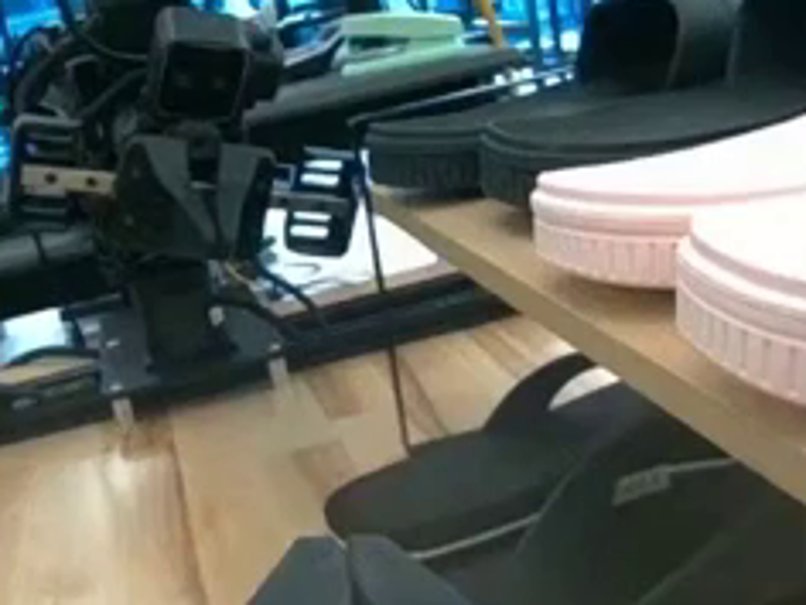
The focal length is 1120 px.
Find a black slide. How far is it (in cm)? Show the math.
Location: (654, 32)
Endpoints: (369, 170), (734, 6)
Span in the image = sqrt((734 - 369)^2 + (170 - 6)^2) = 400 px
Actual span ≈ 16.1 cm
Depth = focal length * actual span / span in the image = 1120 * 16.1 / 400 = 45.1 cm
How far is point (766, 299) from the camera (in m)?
0.21
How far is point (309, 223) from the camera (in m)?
0.60
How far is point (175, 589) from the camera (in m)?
0.51
